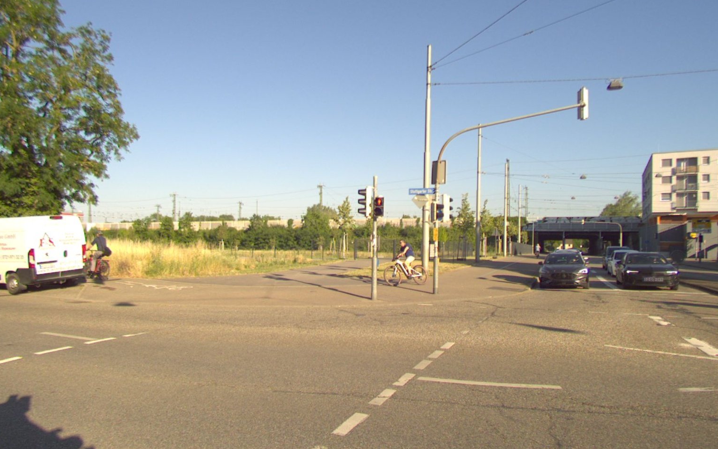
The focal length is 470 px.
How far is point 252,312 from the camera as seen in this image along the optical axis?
11.0m

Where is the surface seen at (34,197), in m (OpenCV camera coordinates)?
(-18.11, -1.50, 25.55)

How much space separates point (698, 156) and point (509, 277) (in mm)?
75511

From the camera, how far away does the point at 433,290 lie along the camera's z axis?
53.4 ft

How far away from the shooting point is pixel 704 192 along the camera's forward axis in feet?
260

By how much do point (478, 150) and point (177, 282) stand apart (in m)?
25.5

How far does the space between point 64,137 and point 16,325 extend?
19668mm

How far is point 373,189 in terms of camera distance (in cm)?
1368

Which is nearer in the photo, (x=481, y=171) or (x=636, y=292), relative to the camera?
(x=636, y=292)

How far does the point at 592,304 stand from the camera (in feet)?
41.8

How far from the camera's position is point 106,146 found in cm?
3004

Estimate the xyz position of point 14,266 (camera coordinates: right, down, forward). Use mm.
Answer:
(-11041, 1322, 14586)

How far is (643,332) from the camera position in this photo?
8.17m

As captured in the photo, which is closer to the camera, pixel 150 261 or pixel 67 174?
pixel 150 261

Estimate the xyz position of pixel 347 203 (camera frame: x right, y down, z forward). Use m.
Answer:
(-1.08, -1.87, 43.23)

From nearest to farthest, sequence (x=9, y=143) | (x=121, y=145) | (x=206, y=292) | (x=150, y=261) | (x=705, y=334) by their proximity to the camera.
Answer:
(x=705, y=334) < (x=206, y=292) < (x=150, y=261) < (x=9, y=143) < (x=121, y=145)

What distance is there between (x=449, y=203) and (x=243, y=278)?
30.8 ft

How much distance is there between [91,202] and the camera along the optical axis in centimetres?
2682

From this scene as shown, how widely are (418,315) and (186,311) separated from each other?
213 inches

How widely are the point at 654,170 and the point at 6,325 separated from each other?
9391cm

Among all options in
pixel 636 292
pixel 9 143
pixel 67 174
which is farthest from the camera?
pixel 67 174

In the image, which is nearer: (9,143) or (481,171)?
(9,143)

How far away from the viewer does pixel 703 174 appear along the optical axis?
7961cm
